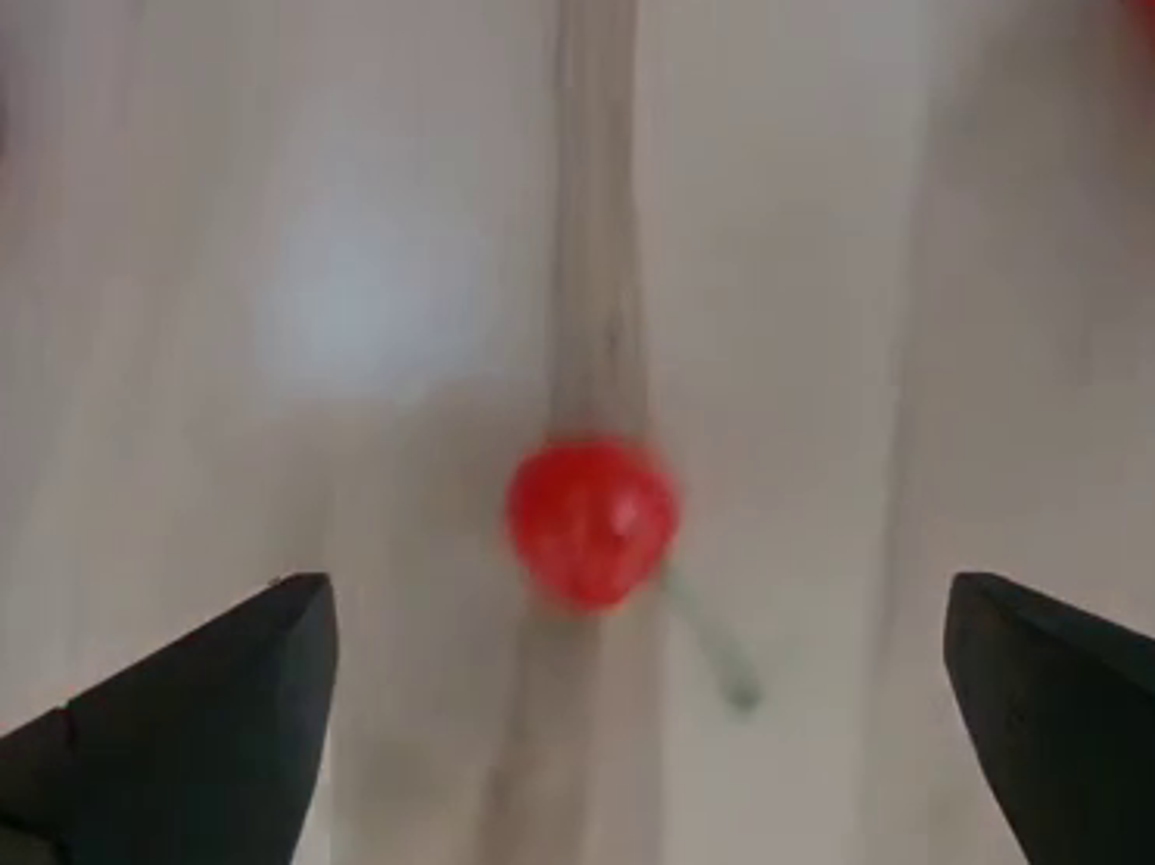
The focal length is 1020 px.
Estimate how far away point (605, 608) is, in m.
0.152
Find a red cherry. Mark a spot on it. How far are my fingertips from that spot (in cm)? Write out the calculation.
Where the fingertips would meet: pixel (673, 619), depth ≈ 10.9 cm
Red cherry: pixel (589, 490), depth ≈ 14.6 cm
Ahead = object depth - fingertip depth = 14.6 - 10.9 = 3.7 cm
Right of the fingertips ≈ -0.8 cm
Down from the fingertips ≈ -1.2 cm
Total distance = sqrt(ahead^2 + right^2 + down^2) = sqrt(3.7^2 + (-0.8)^2 + (-1.2)^2) = 4.0 cm
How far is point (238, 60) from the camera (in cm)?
15.7
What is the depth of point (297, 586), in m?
0.103
